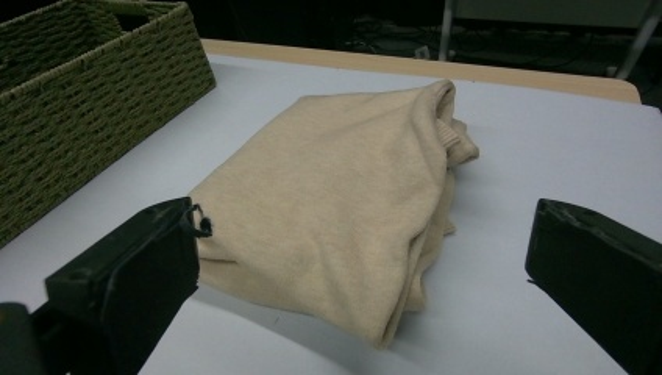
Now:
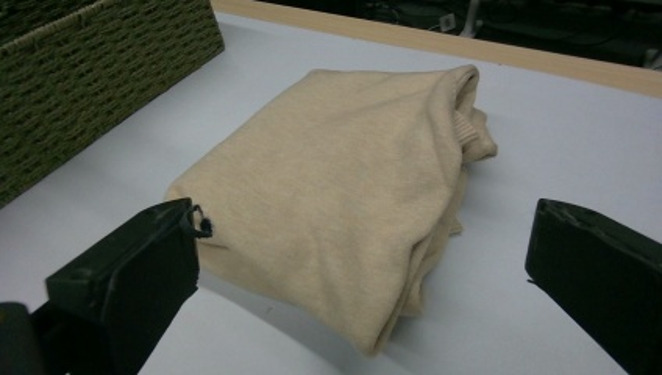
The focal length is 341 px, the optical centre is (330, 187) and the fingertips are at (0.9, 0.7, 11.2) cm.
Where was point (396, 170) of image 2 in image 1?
[388, 175]
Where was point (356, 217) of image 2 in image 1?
[355, 221]
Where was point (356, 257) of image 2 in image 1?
[358, 256]
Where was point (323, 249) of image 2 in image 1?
[326, 252]
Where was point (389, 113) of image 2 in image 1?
[377, 126]
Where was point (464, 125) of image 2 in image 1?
[446, 131]
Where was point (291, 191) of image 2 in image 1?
[291, 202]
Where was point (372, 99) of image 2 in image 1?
[359, 116]
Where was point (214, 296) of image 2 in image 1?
[221, 311]
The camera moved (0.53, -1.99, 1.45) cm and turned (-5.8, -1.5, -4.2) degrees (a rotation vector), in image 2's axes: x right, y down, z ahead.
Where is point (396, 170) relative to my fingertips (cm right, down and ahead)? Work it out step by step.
In image 1: (388, 175)
Lens distortion: small
With the camera's turn undone = (388, 175) rotated by (5.8, 1.5, 4.2) degrees = (400, 145)
Disparity in y = 145 - 170 = -25 px
Pixels from centre = 145 - 187 = -42 px
Depth = (focal length * move down - pixels from centre * move ahead) / disparity = (341 * (-1.99) - (-42) * 1.45) / (-25) = (-678.59 - (-60.9)) / (-25) = -617.69 / (-25) = 24.7 cm
Right of the camera = (x - centre x) * depth / focal length = (396 - 330) * 24.7 / 341 = 4.8 cm
Down from the camera = (y - centre y) * depth / focal length = (170 - 187) * 24.7 / 341 = -1.2 cm
Offset = (right, down, depth) - fingertips = (4.8, -1.2, 24.7) - (0.9, 0.7, 11.2) = (3.9, -1.9, 13.5) cm
Between the fingers? no
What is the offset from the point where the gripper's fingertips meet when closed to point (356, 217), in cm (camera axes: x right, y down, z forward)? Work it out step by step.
In image 1: (355, 221)
Lens distortion: small
With the camera's turn undone = (355, 221) rotated by (5.8, 1.5, 4.2) degrees = (363, 188)
Disparity in y = 188 - 217 = -29 px
Pixels from centre = 188 - 187 = 1 px
Depth = (focal length * move down - pixels from centre * move ahead) / disparity = (341 * (-1.99) - 1 * 1.45) / (-29) = (-678.59 - 1.45) / (-29) = -680.04 / (-29) = 23.4 cm
Right of the camera = (x - centre x) * depth / focal length = (356 - 330) * 23.4 / 341 = 1.8 cm
Down from the camera = (y - centre y) * depth / focal length = (217 - 187) * 23.4 / 341 = 2.1 cm
Offset = (right, down, depth) - fingertips = (1.8, 2.1, 23.4) - (0.9, 0.7, 11.2) = (0.9, 1.4, 12.2) cm
Between the fingers? no
